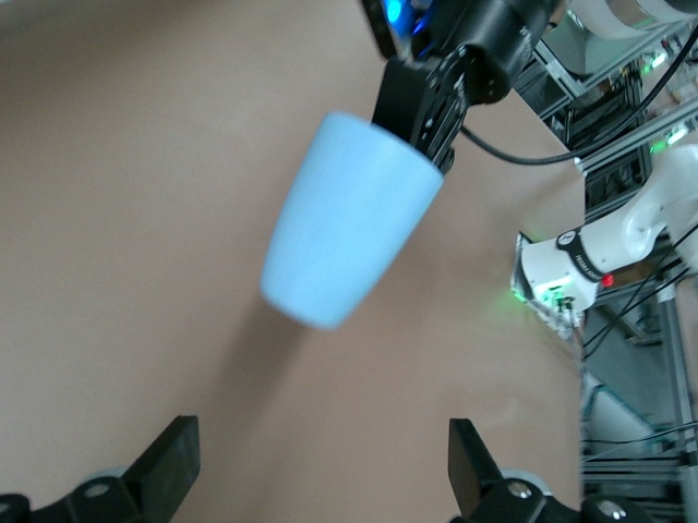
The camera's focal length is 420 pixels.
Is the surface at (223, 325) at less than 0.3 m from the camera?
No.
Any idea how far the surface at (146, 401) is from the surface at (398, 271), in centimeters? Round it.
44 cm.
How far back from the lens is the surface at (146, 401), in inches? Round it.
18 in.
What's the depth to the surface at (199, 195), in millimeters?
574 mm.
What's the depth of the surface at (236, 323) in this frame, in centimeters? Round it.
54 cm.
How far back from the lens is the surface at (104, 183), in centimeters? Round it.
51 cm.
